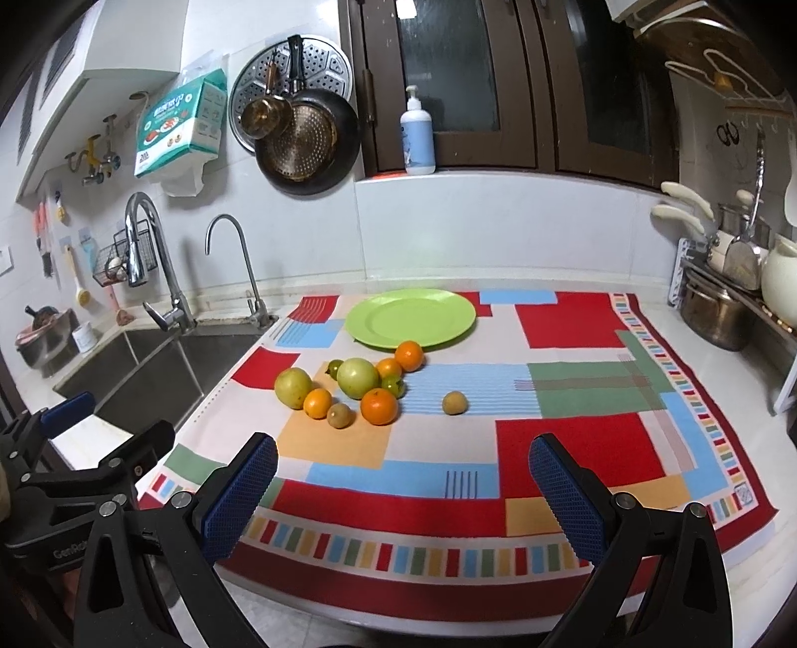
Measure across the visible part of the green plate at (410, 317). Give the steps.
Real size ≈ 22.3 cm
Edges: (344, 321), (476, 317)
Size in the image = sqrt((476 - 344)^2 + (321 - 317)^2) = 132 px
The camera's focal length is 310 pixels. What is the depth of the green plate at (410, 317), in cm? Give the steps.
Depth = focal length * real size / size in the image = 310 * 22.3 / 132 = 52.4 cm
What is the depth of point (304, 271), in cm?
65.5
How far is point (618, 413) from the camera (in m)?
0.296
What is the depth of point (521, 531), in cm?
20.5
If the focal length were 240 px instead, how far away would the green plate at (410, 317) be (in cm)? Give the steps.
Depth = focal length * real size / size in the image = 240 * 22.3 / 132 = 40.5 cm
